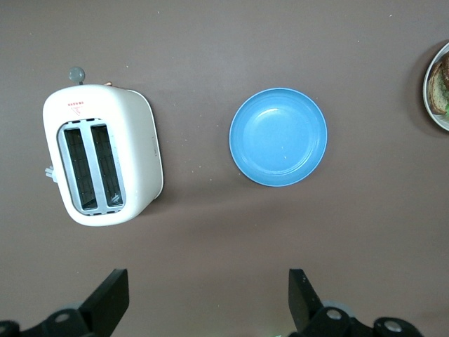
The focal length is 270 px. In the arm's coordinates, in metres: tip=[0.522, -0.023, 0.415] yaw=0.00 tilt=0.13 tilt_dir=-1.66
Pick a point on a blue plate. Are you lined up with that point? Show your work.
Blue plate: at (278, 133)
Spot straight below the gripper: (224, 156)
Gap right in the picture: about 0.113 m
Gap up in the picture: about 0.047 m
Picture right, in the arm's axes = (cos(yaw), sin(yaw)) = (cos(0.00), sin(0.00)) = (1.000, 0.000)
Picture up, in the arm's axes = (-sin(yaw), cos(yaw)) = (0.000, 1.000)
Move = gap right * picture right + gap up * picture up = 0.113 * (1.000, 0.000) + 0.047 * (0.000, 1.000) = (0.113, 0.047) m
Target = tip + move = (0.522, -0.023) + (0.113, 0.047) = (0.635, 0.024) m
Length of the move = sqrt(0.113^2 + 0.047^2) = 0.122 m
Lined up (within 0.02 m)? 0.122 >= 0.02, so no
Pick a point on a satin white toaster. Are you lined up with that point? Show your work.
Satin white toaster: at (106, 170)
Spot straight below the gripper: (224, 156)
Gap right in the picture: about -0.189 m
Gap up in the picture: about 0.005 m (as if seen from straight overhead; perspective puts the point's pixel below the landing spot)
Picture right, in the arm's axes = (cos(yaw), sin(yaw)) = (cos(0.00), sin(0.00)) = (1.000, 0.000)
Picture up, in the arm's axes = (-sin(yaw), cos(yaw)) = (0.000, 1.000)
Move = gap right * picture right + gap up * picture up = -0.189 * (1.000, 0.000) + 0.005 * (0.000, 1.000) = (-0.189, 0.005) m
Target = tip + move = (0.522, -0.023) + (-0.189, 0.005) = (0.333, -0.018) m
Length of the move = sqrt((-0.189)^2 + 0.005^2) = 0.189 m
Lined up (within 0.02 m)? 0.189 >= 0.02, so no
